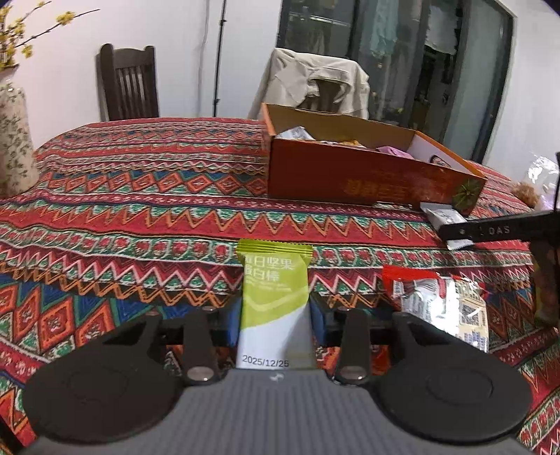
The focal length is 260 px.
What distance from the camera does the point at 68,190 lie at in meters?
0.253

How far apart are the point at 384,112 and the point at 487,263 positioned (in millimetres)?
2445

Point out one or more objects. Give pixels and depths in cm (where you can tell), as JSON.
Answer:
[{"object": "box", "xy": [350, 175], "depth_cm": 27.2}, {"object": "floral vase", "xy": [14, 140]}]

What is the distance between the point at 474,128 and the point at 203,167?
2.792 m

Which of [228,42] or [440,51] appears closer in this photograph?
[228,42]

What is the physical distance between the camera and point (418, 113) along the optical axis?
9.954ft

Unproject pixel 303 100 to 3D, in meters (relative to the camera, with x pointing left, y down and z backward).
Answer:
(-0.125, -0.638, -1.140)

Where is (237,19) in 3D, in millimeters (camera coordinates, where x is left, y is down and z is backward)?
(263, -1380, -1248)

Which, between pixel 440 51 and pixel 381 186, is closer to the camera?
pixel 381 186

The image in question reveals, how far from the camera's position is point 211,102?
1548mm

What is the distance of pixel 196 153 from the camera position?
369 mm

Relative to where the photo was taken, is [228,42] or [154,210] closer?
[154,210]

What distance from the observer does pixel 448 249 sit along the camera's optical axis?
0.249 m

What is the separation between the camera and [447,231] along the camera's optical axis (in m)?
0.248

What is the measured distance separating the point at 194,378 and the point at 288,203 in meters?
0.237

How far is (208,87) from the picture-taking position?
4.838 ft

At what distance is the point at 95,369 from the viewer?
0.165 feet

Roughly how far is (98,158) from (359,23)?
2048 millimetres
